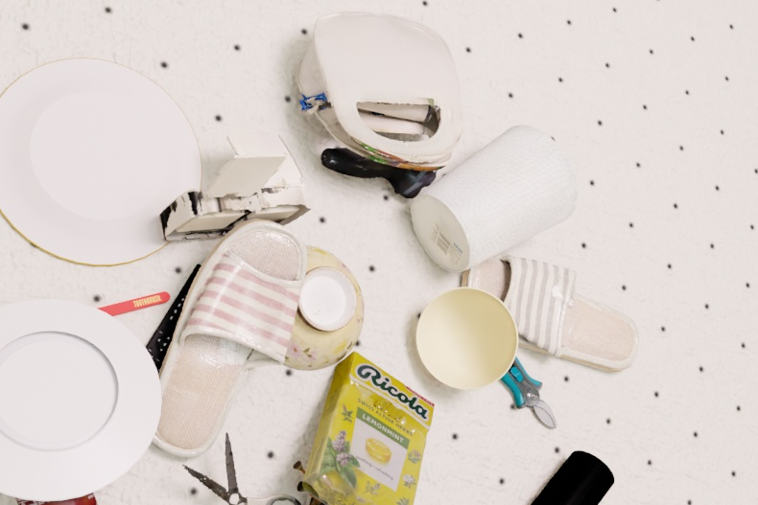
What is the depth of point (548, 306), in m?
1.089
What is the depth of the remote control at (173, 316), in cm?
93.6
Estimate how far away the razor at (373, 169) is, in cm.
104.9
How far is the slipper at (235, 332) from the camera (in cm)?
89.8
